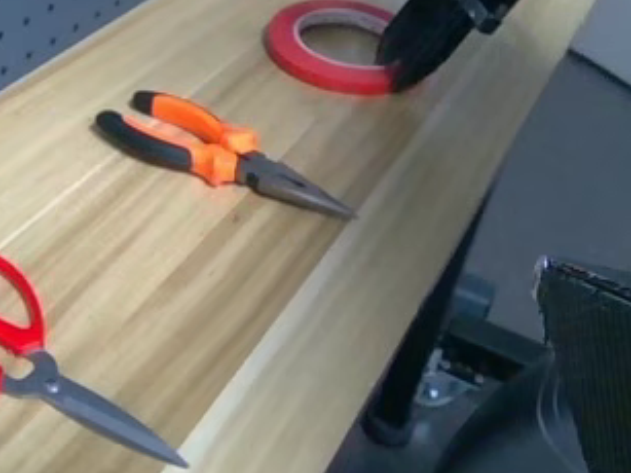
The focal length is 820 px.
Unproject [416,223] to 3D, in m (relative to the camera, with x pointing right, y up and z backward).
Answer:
(0.052, 0.007, -0.450)

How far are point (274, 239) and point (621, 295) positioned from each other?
0.33 meters

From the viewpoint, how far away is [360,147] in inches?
19.49

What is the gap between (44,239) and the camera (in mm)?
393

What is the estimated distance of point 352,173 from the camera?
18.67 inches

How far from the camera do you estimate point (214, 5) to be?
1.996 feet

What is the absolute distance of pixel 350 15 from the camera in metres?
0.60

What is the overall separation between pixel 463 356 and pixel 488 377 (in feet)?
0.13

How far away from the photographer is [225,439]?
12.86 inches

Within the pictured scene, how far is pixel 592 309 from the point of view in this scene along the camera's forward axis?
99 mm

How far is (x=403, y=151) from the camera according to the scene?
500mm

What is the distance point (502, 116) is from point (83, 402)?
1.126ft

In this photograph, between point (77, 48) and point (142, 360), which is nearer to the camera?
point (142, 360)

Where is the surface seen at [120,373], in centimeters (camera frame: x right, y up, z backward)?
(-8.4, -5.9, -34.1)

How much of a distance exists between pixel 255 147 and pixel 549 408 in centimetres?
22.2

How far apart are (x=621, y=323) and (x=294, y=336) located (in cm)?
28.7

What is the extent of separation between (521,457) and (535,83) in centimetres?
25.4

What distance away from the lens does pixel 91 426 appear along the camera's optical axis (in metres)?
0.32

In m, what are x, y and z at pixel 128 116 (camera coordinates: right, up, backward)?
(-0.108, 0.069, -0.458)
